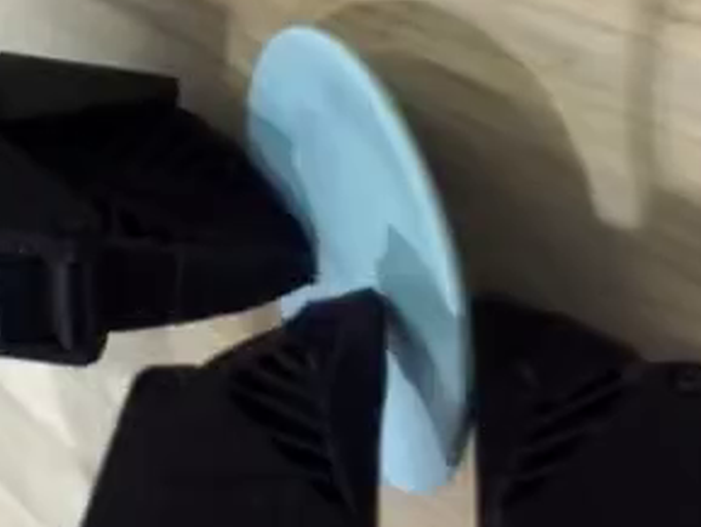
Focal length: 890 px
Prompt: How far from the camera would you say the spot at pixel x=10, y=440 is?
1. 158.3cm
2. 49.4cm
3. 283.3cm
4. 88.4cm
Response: 2

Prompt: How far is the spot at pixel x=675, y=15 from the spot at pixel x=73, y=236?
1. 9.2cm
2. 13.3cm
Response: 2

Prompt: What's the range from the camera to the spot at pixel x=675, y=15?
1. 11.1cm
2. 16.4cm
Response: 2

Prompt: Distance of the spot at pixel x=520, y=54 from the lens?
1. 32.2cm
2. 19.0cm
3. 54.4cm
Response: 2

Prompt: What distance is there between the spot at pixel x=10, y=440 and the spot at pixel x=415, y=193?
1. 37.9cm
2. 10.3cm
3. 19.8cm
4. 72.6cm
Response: 1

